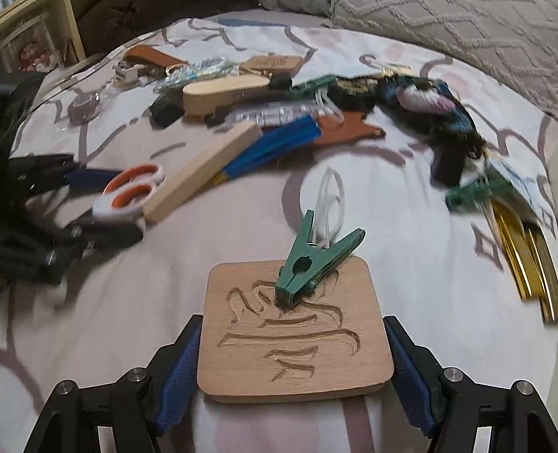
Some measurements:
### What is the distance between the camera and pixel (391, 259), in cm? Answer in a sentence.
The distance between the lens and pixel (391, 259) is 13.8cm.

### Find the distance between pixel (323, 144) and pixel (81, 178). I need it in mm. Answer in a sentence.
The actual distance between pixel (323, 144) and pixel (81, 178) is close to 204mm.

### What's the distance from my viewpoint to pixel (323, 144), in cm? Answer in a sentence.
Relative to the camera, pixel (323, 144) sits at a depth of 20.1cm.

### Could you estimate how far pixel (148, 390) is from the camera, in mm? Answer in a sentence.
Measured from the camera, pixel (148, 390) is 64mm away.

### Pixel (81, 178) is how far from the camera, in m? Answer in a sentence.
The depth of pixel (81, 178) is 0.187m.

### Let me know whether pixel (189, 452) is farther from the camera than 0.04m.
Yep

